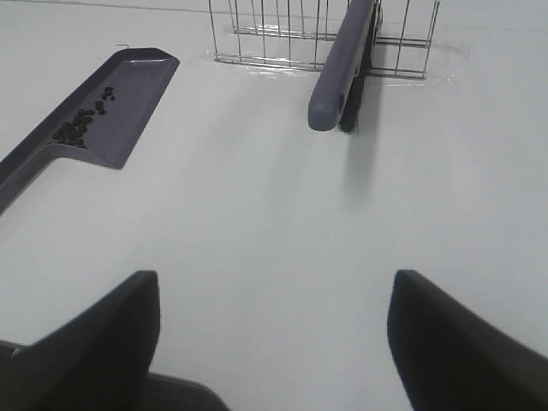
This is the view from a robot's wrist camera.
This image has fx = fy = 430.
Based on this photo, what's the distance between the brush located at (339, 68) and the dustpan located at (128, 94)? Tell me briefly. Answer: ~0.320 m
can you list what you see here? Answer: there's a white table, a dark dustpan with small dark bits in it, a dark brush, a wire rack, and the dark gripper fingers at the bottom edge.
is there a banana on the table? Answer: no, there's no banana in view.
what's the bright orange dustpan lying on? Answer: the dustpan is actually dark grey, and it's lying on a white table.
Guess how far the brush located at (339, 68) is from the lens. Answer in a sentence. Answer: I'd say 0.378 m.
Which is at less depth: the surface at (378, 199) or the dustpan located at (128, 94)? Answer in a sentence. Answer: That would be the surface at (378, 199).
